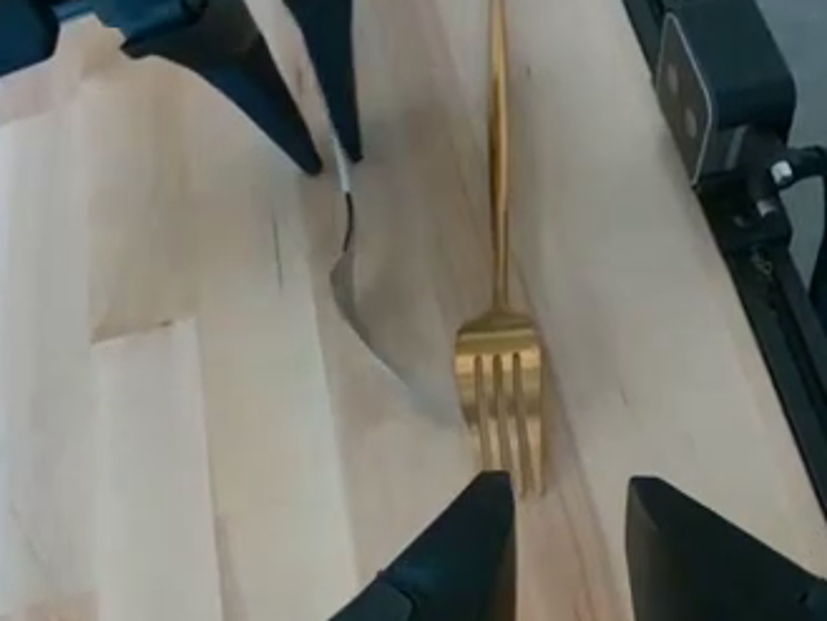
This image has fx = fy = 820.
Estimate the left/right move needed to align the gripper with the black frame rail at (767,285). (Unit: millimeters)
76 millimeters to the right, roughly.
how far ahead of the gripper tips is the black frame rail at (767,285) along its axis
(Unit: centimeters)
15.7 centimeters forward.
